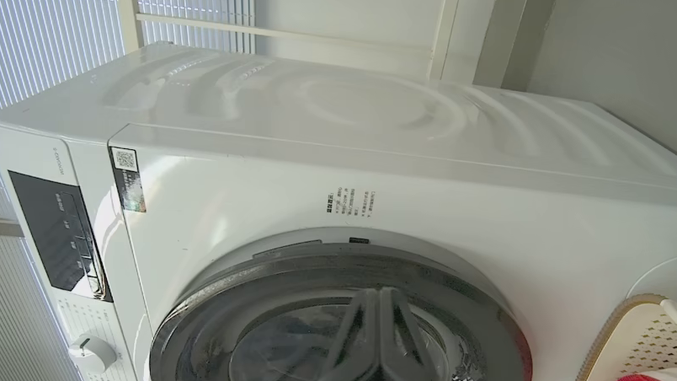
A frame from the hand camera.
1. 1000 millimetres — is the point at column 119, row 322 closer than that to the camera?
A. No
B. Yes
B
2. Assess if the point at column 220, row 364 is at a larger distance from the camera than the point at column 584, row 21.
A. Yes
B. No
B
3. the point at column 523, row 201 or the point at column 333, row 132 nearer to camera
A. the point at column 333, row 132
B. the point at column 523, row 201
B
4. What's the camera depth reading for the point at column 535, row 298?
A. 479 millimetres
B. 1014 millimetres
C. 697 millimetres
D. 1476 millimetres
A
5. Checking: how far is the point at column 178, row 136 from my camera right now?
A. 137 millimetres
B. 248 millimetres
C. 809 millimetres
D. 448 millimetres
D
